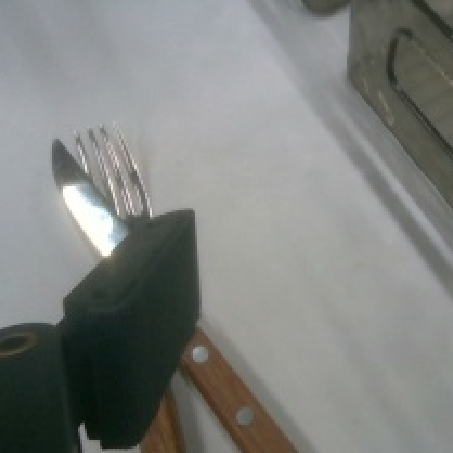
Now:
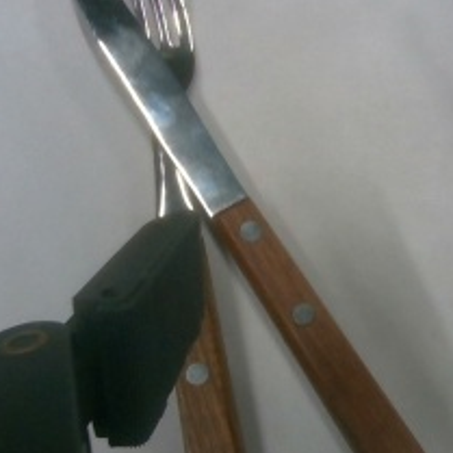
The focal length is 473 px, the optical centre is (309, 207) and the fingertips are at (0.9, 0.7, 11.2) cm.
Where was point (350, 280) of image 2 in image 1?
[284, 384]
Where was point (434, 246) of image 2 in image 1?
[349, 349]
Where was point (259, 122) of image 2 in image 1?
[204, 265]
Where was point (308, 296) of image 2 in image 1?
[249, 402]
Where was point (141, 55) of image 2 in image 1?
[112, 228]
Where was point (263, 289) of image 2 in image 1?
[213, 400]
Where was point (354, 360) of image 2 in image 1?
[288, 450]
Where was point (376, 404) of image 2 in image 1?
out of view
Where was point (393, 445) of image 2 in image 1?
out of view
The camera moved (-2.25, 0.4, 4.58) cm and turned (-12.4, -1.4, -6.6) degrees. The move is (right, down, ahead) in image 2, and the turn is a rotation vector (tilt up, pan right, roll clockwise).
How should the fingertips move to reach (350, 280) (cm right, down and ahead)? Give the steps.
In image 1: (284, 384)
Lens distortion: small
With the camera's turn undone = (284, 384) rotated by (12.4, 1.4, 6.6) degrees = (283, 271)
Shift in x = 283 - 350 = -67 px
Pixels from centre = 283 - 309 = -26 px
Depth = (focal length * move right - pixels from centre * move ahead) / shift = (473 * (-2.25) - (-26) * 4.58) / (-67) = (-1064.25 - (-119.08)) / (-67) = -945.17 / (-67) = 14.1 cm
Right of the camera = (x - centre x) * depth / focal length = (350 - 309) * 14.1 / 473 = 1.2 cm
Down from the camera = (y - centre y) * depth / focal length = (280 - 207) * 14.1 / 473 = 2.2 cm
From the fingertips = (right, down, depth) - fingertips = (1.2, 2.2, 14.1) - (0.9, 0.7, 11.2) = (0.3, 1.5, 2.9) cm
Between the fingers? no
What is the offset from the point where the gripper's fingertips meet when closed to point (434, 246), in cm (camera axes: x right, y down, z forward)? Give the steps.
In image 1: (349, 349)
Lens distortion: small
With the camera's turn undone = (349, 349) rotated by (12.4, 1.4, 6.6) degrees = (349, 247)
Shift in x = 349 - 434 = -85 px
Pixels from centre = 349 - 309 = 40 px
Depth = (focal length * move right - pixels from centre * move ahead) / shift = (473 * (-2.25) - 40 * 4.58) / (-85) = (-1064.25 - 183.2) / (-85) = -1247.45 / (-85) = 14.7 cm
Right of the camera = (x - centre x) * depth / focal length = (434 - 309) * 14.7 / 473 = 3.9 cm
Down from the camera = (y - centre y) * depth / focal length = (246 - 207) * 14.7 / 473 = 1.2 cm
From the fingertips = (right, down, depth) - fingertips = (3.9, 1.2, 14.7) - (0.9, 0.7, 11.2) = (3.0, 0.5, 3.5) cm
Between the fingers? no
